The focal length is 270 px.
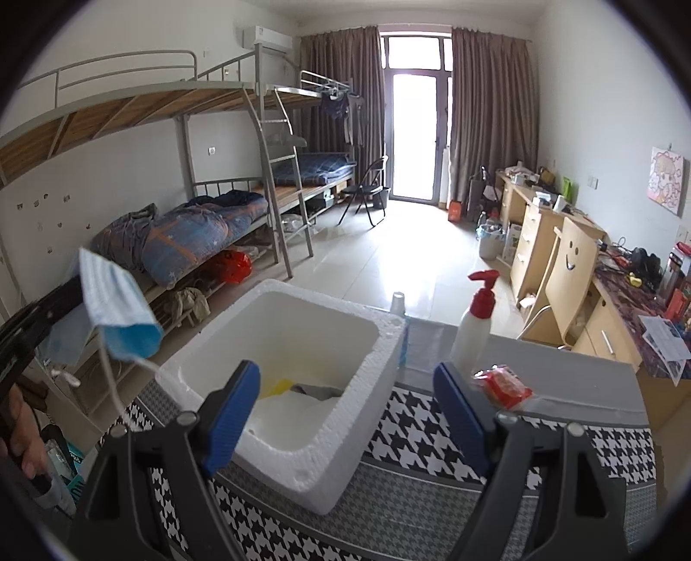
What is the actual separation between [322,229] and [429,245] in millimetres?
1149

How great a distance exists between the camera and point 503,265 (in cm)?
217.3

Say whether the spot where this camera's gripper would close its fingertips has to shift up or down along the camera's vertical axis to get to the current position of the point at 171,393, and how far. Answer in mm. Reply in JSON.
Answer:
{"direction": "down", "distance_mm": 46}

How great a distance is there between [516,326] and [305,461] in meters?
1.84

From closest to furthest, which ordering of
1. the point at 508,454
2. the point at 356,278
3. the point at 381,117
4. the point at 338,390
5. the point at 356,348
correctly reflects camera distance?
the point at 508,454
the point at 356,348
the point at 338,390
the point at 356,278
the point at 381,117

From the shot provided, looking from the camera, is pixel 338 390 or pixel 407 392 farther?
pixel 407 392

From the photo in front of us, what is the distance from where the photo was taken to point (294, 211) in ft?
8.73

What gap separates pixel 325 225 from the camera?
2.93m

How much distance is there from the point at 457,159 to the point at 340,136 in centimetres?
164.6

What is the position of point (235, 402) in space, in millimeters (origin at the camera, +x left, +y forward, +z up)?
(42, 87, -41)

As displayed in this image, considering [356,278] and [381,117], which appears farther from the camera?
[381,117]

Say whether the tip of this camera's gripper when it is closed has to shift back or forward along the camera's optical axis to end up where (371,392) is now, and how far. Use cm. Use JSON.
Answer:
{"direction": "forward", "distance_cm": 5.6}

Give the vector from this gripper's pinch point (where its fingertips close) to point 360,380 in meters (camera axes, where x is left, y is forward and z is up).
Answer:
(-0.010, 0.062, -0.029)

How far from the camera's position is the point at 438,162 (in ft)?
10.45

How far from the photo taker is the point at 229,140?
2.39m

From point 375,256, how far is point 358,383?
2168mm

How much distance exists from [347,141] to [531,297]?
2.76 metres

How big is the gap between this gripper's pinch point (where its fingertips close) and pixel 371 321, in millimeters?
117

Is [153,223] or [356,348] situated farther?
[153,223]

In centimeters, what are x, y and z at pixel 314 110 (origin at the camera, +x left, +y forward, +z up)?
(46.7, 319.7, 270.4)

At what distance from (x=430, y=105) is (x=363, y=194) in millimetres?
1724

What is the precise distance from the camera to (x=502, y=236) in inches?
83.42

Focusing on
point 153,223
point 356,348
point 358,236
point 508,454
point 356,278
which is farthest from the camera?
point 358,236

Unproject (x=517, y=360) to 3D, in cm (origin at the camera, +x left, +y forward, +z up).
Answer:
(-29.8, 38.3, -11.6)

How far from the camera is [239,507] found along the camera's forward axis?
0.705 ft

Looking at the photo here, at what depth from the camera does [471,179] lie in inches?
104.88

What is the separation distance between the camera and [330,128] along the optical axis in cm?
329.2
